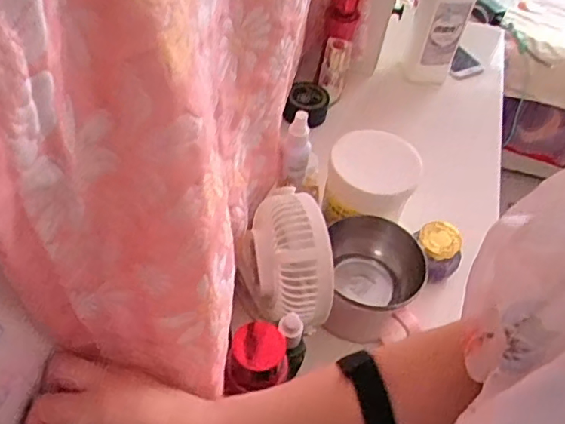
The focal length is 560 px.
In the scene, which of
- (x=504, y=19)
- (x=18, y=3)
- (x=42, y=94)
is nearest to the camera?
(x=18, y=3)

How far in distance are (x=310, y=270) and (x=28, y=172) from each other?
0.352 metres

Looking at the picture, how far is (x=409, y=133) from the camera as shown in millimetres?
1066

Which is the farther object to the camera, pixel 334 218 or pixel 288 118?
pixel 288 118

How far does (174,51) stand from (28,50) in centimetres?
9.3

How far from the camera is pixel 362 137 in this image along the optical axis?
0.768m

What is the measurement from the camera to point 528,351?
27.7cm

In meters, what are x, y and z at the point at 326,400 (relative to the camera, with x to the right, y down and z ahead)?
(0.030, 0.131, 0.387)

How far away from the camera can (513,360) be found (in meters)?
0.286

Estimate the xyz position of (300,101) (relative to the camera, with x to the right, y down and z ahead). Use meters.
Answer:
(0.030, -0.183, 0.930)

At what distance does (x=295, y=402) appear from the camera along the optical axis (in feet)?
1.283

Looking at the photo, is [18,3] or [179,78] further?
[179,78]

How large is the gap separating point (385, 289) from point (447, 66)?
0.504 meters

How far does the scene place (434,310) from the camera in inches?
34.02

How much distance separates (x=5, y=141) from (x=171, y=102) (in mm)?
101

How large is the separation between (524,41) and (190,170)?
59.20 inches

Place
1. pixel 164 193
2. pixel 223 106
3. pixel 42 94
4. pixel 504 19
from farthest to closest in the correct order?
pixel 504 19 → pixel 223 106 → pixel 164 193 → pixel 42 94

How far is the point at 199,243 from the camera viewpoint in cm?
35.7

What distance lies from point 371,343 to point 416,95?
0.520 meters

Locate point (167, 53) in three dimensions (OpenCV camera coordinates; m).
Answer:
(-0.059, -0.081, 0.283)

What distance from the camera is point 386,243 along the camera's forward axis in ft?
2.326

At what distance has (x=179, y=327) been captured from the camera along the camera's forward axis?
1.288 ft

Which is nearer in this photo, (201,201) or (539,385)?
(539,385)
